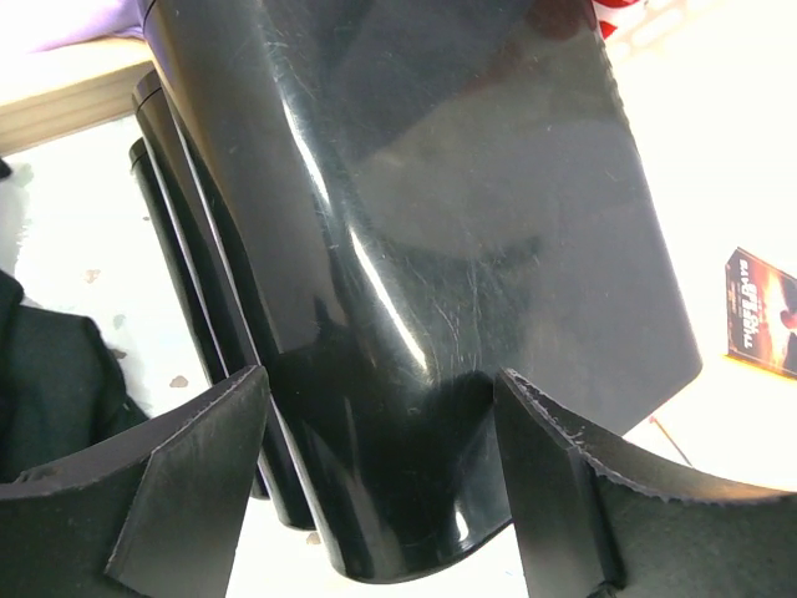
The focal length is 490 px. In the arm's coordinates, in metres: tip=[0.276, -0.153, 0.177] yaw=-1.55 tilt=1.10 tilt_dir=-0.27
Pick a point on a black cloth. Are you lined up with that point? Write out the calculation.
Black cloth: pixel (65, 401)
Spot straight below the gripper: (379, 383)
Error right in the image: about -0.088 m
Error up in the image: about -0.007 m
Image right, in the arm's axes = (cos(yaw), sin(yaw)) = (cos(-1.55), sin(-1.55)) = (0.021, -1.000)
Image up, in the arm's axes = (-sin(yaw), cos(yaw)) = (1.000, 0.021)
Move = error right * image right + error up * image up = -0.088 * (0.021, -1.000) + (-0.007) * (1.000, 0.021) = (-0.009, 0.088) m
Target = tip + move = (0.276, -0.153) + (-0.009, 0.088) = (0.267, -0.065) m
Distance to move = sqrt((-0.009)^2 + 0.088^2) = 0.088 m
Lined up (within 0.02 m)? 0.088 >= 0.02, so no
